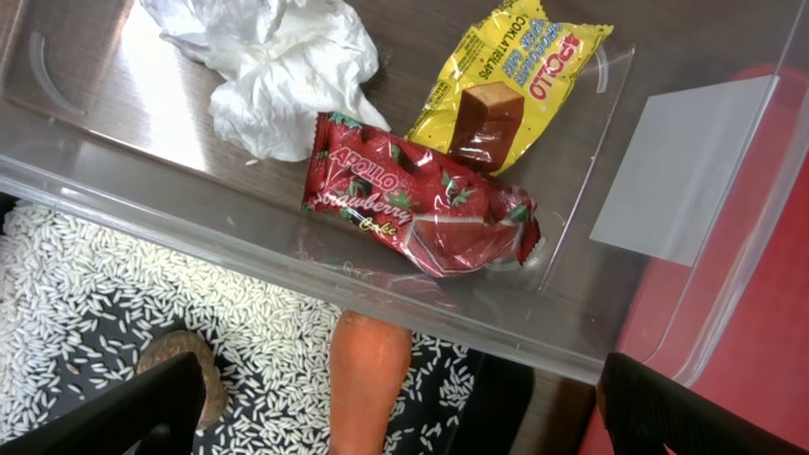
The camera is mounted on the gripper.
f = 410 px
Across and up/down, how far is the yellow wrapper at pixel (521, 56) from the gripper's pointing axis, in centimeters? 5.4 right, then 6.1 up
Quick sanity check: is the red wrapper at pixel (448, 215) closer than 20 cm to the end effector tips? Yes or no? yes
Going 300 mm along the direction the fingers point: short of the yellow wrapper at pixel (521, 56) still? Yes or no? no
